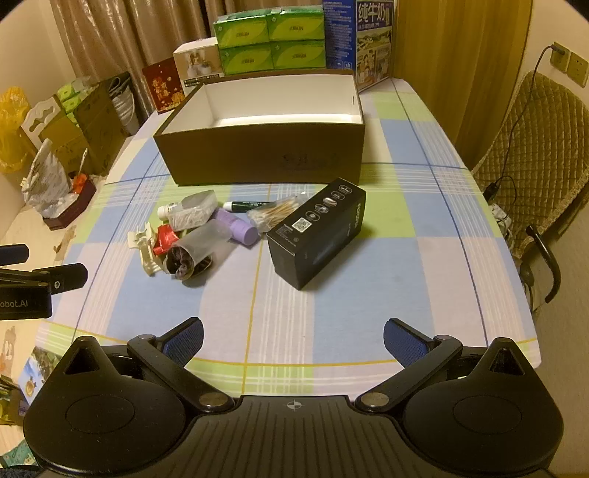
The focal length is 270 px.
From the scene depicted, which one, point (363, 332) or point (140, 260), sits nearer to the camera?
point (363, 332)

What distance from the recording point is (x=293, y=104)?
1.844 ft

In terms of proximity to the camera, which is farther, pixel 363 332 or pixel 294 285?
pixel 294 285

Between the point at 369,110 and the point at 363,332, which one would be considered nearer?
the point at 363,332

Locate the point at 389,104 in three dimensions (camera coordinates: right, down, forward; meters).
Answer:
(0.246, -0.382, 0.606)

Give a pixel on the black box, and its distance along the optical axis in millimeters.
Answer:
[318, 230], 290 millimeters

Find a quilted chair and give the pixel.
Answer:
[530, 162]

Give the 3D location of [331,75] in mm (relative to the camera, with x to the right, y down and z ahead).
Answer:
(78, -373, 490)

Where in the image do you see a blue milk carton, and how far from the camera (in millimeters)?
[359, 40], 509 millimeters

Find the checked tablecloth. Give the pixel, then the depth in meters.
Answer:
(331,313), 0.317 meters

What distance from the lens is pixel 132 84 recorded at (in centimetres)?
126.6

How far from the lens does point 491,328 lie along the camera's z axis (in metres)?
0.28

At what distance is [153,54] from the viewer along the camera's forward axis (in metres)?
1.18

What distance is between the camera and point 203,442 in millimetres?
42

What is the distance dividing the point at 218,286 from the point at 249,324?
6.9 centimetres

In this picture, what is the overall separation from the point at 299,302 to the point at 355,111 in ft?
1.30

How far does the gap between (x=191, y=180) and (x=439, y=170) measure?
0.47 metres

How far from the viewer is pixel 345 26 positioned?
478 mm

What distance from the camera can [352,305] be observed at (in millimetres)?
321

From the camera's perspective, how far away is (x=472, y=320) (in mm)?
286

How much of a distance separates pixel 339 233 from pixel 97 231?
1.498ft
